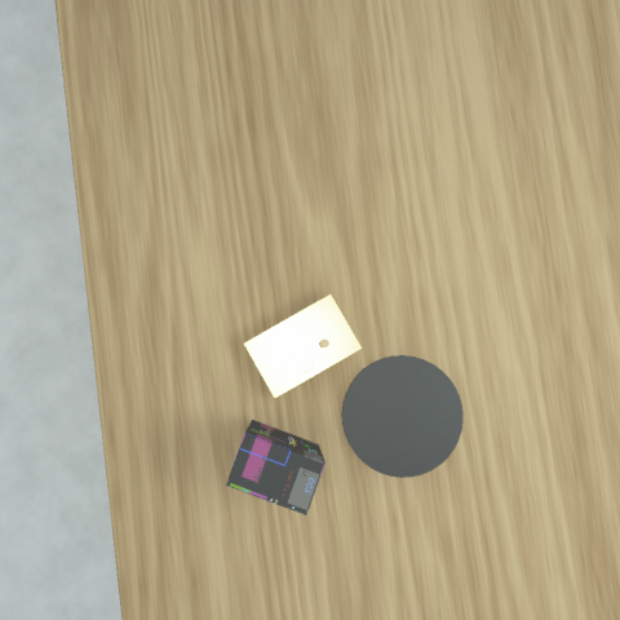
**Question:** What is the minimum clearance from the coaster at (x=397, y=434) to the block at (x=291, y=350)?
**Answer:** 16 mm

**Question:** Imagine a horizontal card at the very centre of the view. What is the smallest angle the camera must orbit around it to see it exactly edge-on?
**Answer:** 85°

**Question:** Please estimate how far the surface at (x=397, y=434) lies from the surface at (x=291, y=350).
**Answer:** 117 mm

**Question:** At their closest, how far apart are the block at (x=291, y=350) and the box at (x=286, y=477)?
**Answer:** 25 mm

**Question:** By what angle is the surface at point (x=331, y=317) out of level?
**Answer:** 0°

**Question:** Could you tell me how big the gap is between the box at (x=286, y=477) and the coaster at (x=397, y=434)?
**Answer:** 24 mm

